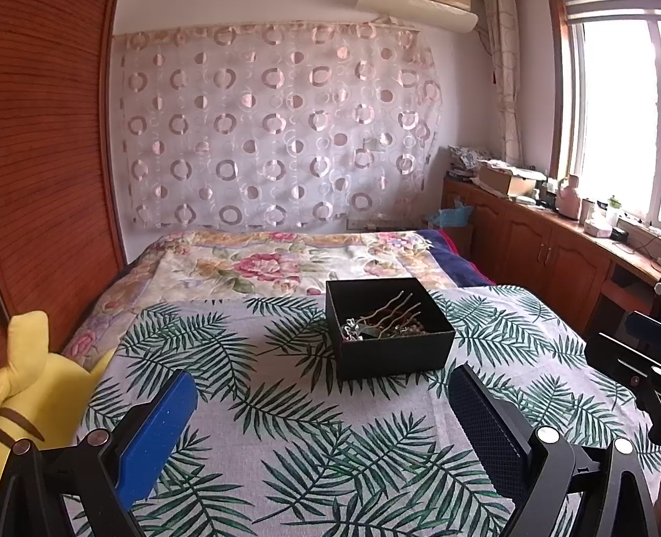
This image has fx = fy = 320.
### closer to camera: the surface at (x=392, y=361) or the palm-leaf cloth located at (x=323, y=470)?
the palm-leaf cloth located at (x=323, y=470)

### closer to camera: the surface at (x=486, y=95) or the surface at (x=408, y=473)?
the surface at (x=408, y=473)

### closer to camera: the surface at (x=196, y=196) or the surface at (x=279, y=493)?
the surface at (x=279, y=493)

### Could you estimate how far the surface at (x=467, y=509) is from the camera?
0.183 m

